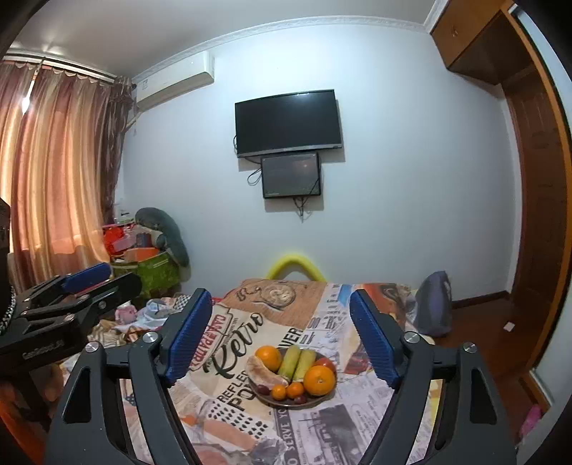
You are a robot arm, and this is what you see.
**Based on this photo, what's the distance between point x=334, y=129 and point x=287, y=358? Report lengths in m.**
1.34 metres

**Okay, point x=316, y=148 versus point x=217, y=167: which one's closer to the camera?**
point x=316, y=148

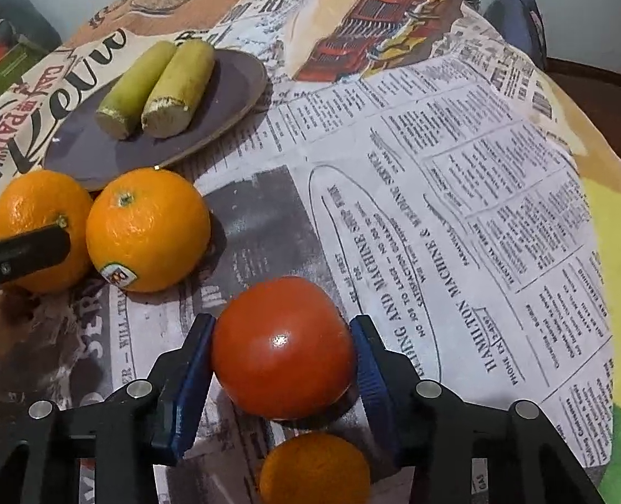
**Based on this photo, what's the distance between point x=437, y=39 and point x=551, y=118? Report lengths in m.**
0.13 metres

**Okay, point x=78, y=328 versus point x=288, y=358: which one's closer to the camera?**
point x=288, y=358

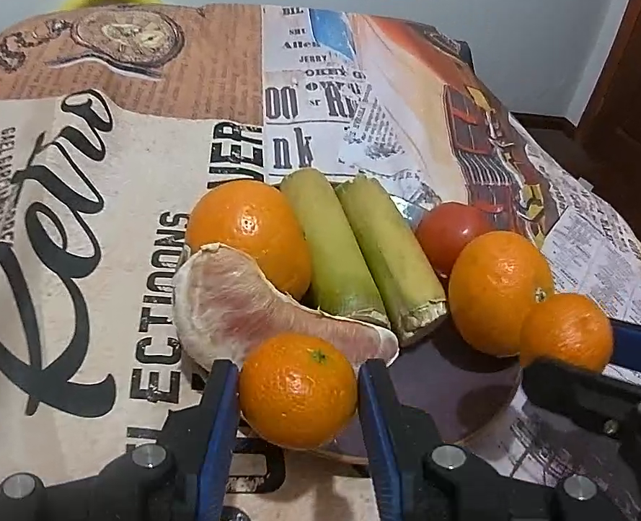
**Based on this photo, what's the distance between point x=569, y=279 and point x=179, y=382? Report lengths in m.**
0.28 metres

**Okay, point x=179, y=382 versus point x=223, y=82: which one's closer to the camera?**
point x=179, y=382

